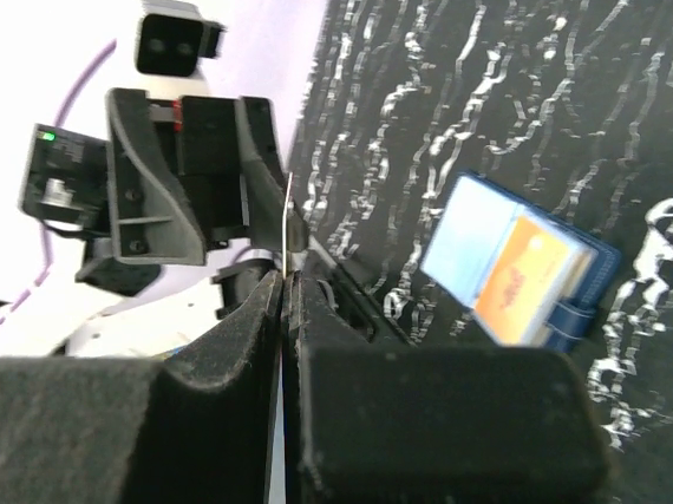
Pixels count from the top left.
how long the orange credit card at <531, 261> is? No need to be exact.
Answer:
3 inches
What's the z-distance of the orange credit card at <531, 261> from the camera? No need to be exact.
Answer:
13 inches
